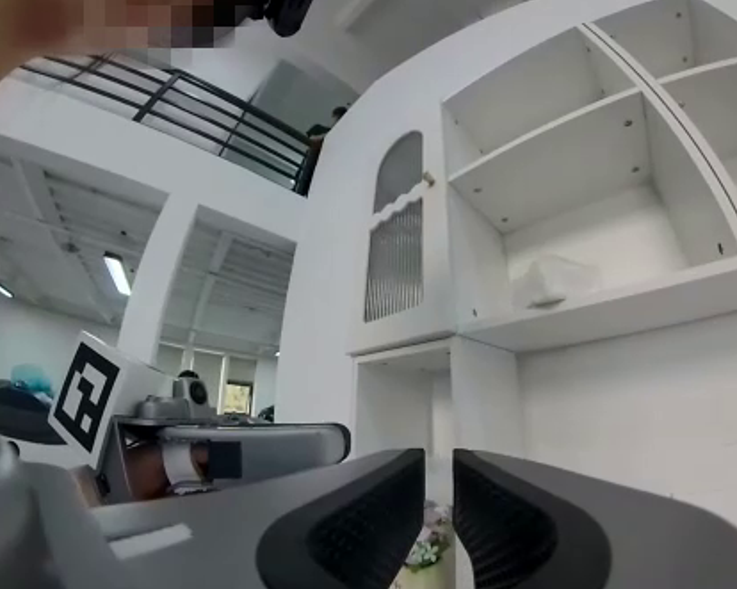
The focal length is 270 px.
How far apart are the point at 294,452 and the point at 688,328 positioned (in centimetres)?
58.3

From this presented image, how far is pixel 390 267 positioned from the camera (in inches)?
22.19

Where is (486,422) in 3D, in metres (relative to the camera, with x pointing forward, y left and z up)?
(0.378, -0.184, -0.211)

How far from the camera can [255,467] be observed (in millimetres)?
133

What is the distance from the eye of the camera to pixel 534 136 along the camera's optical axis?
1.209ft

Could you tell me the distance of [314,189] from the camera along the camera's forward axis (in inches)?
90.19

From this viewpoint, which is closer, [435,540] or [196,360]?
[435,540]

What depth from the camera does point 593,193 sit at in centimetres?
43.2

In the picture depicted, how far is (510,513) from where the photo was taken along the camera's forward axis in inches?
2.28

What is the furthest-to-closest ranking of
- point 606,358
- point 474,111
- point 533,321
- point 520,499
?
point 474,111 > point 606,358 > point 533,321 > point 520,499

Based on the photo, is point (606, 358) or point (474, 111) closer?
point (606, 358)

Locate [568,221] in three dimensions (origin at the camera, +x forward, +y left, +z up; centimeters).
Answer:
(49.2, -44.6, 17.7)

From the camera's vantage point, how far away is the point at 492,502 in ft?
0.220

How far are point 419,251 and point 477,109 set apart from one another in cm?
48.0

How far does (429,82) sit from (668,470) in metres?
1.902

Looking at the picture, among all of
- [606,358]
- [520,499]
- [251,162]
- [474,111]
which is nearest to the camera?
[520,499]

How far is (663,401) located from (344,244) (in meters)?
1.404

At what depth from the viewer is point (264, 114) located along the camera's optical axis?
2.622 m

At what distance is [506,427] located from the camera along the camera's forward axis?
0.409 meters

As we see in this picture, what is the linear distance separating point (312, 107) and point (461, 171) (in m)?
3.778

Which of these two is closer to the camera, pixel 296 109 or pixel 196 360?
pixel 296 109

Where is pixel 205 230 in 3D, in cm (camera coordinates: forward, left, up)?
(224.0, 140.8, 54.4)

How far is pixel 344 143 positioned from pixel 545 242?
6.590 feet
